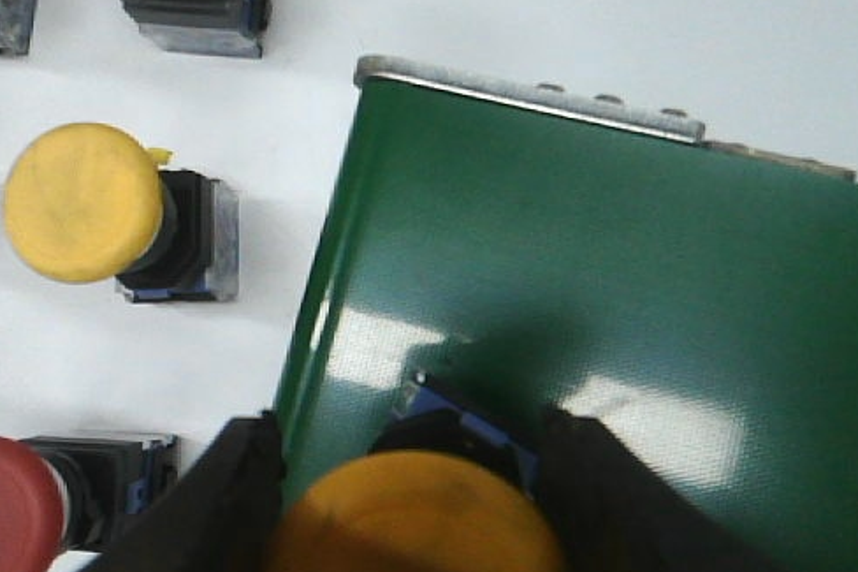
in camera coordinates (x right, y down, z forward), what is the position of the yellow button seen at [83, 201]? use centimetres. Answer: (-7.4, -1.7, 19.9)
